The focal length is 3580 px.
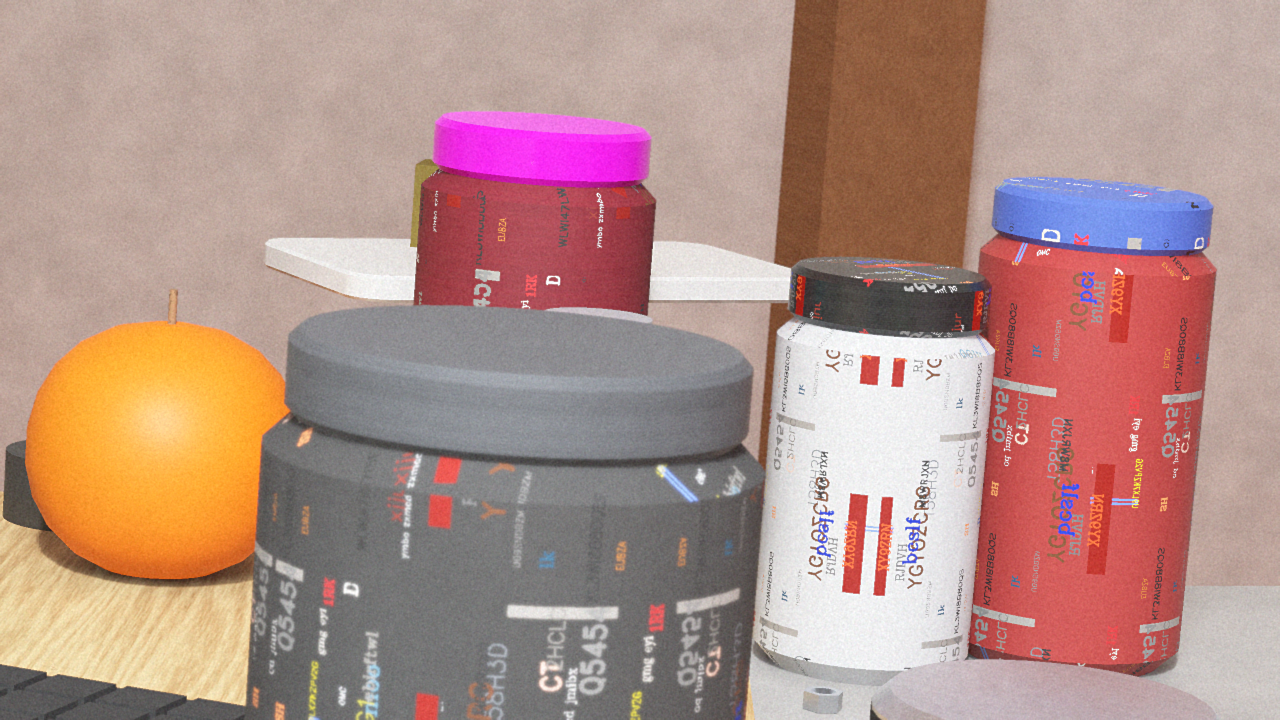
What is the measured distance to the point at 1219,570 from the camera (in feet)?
11.470

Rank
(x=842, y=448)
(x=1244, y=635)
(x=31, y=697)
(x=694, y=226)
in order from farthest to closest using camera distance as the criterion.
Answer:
(x=694, y=226)
(x=1244, y=635)
(x=842, y=448)
(x=31, y=697)

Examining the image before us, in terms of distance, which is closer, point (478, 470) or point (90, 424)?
point (478, 470)

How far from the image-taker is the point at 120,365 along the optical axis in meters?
1.029

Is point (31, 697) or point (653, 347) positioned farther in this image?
point (31, 697)

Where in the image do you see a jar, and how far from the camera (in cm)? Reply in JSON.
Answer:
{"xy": [1091, 421], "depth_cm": 100.4}

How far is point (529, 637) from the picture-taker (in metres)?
0.578

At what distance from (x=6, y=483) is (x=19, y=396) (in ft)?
8.637

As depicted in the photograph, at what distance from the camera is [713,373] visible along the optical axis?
59.5 cm

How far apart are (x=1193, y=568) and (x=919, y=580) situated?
256.0 cm

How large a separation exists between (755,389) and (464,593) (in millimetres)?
2989

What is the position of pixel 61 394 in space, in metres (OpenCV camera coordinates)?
(-0.167, 0.010, 1.033)

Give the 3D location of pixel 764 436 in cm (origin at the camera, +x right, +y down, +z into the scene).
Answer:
(10.2, 6.3, 293.6)

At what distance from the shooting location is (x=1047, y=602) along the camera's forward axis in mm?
1013

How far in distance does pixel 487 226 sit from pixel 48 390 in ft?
0.470

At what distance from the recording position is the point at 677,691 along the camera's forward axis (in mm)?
592

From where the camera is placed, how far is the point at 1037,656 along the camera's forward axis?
1.016 meters

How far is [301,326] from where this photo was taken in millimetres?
610
